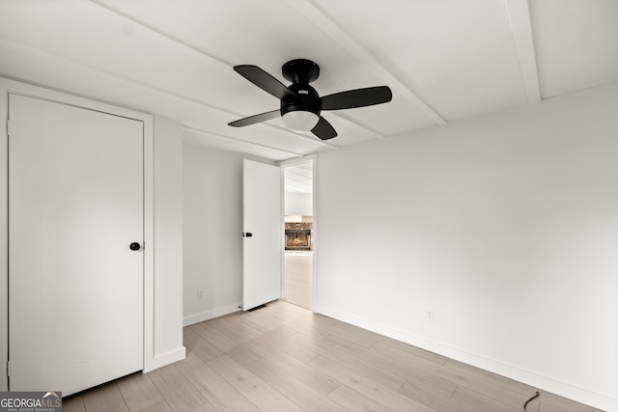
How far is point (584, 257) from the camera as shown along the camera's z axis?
1.96 metres

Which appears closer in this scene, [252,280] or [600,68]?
[600,68]

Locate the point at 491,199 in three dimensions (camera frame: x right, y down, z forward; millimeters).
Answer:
(1626, -60, 2369)

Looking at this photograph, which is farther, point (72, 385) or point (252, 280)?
point (252, 280)

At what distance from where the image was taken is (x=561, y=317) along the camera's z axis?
203 centimetres

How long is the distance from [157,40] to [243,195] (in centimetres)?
249

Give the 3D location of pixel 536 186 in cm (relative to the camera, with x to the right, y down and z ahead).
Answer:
(185, -16, 215)

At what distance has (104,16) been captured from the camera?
3.98 ft

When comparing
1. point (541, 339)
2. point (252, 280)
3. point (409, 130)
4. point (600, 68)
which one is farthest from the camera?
point (252, 280)

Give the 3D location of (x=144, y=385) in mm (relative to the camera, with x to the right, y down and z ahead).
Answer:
(-1322, 1442, 2129)

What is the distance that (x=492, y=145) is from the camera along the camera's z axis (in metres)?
2.37

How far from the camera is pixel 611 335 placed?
73.0 inches

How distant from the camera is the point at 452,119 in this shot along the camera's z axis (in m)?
2.53

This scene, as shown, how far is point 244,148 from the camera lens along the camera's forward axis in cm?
353

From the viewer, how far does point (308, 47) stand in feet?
4.69

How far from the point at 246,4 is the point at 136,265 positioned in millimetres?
2147

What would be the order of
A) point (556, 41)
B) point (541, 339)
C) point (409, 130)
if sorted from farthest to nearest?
point (409, 130) > point (541, 339) > point (556, 41)

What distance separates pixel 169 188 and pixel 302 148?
1.71 metres

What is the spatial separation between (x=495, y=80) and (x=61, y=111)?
310 centimetres

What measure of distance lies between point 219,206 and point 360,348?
247 centimetres

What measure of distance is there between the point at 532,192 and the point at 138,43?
2931 mm

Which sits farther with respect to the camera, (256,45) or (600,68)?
(600,68)

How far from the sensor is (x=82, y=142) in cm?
203
